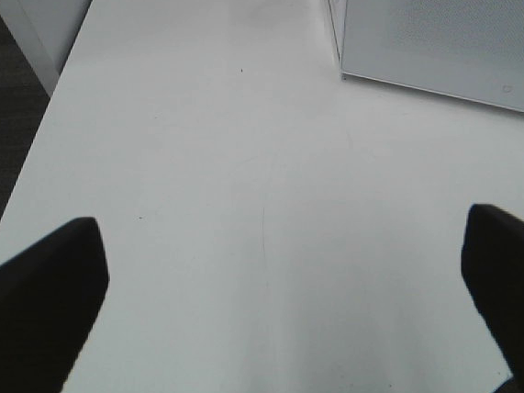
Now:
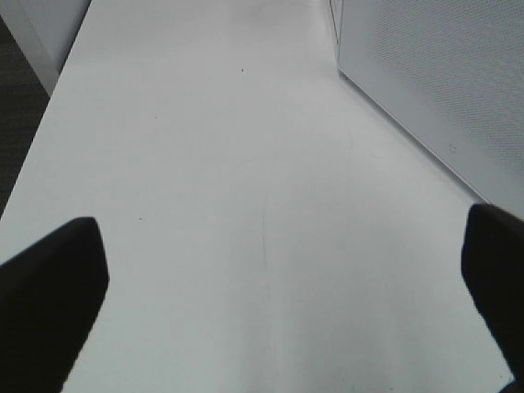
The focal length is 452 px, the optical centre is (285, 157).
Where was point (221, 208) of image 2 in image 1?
[221, 208]
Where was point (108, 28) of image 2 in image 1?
[108, 28]
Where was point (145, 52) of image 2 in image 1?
[145, 53]
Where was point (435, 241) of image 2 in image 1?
[433, 240]
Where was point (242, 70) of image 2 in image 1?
[242, 70]
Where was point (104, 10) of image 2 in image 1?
[104, 11]
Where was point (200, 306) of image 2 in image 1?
[200, 305]
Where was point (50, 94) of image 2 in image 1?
[50, 94]
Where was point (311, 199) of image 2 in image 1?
[310, 199]
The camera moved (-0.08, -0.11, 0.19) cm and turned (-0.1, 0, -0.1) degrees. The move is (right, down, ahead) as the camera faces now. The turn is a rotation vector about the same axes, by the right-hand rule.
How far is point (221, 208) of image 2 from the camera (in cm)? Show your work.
Same point in image 1: (221, 208)
Lens distortion: small
Without the rotation = (221, 208) rotated by (0.1, 0, 0.1) degrees = (221, 207)
Disparity in y = 207 - 208 = -1 px, too small to triangulate
Depth ≈ 42.8 cm
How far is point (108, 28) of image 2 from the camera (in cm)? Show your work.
Same point in image 1: (108, 28)
Lens distortion: small
Without the rotation = (108, 28) rotated by (0.1, 0, 0.1) degrees = (108, 27)
Disparity in y = 27 - 28 = -1 px, too small to triangulate
Depth ≈ 62.4 cm
